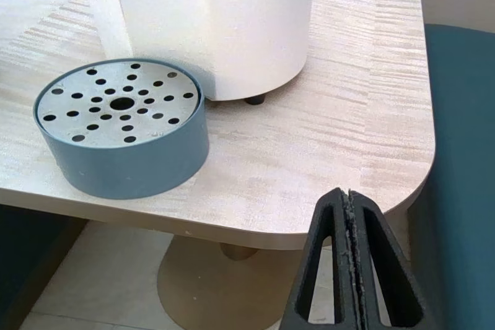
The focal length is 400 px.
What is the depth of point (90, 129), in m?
0.28
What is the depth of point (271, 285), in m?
1.06
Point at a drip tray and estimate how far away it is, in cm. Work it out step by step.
Location: (120, 127)
Edge pixels: (46, 142), (204, 115)
Size in pixels = √((204 - 46)² + (142 - 115)²) = 160 px
Real size ≈ 10.7 cm
Depth = focal length × real size / size in pixels = 400 × 10.7 / 160 = 26.8 cm
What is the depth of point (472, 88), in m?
1.01
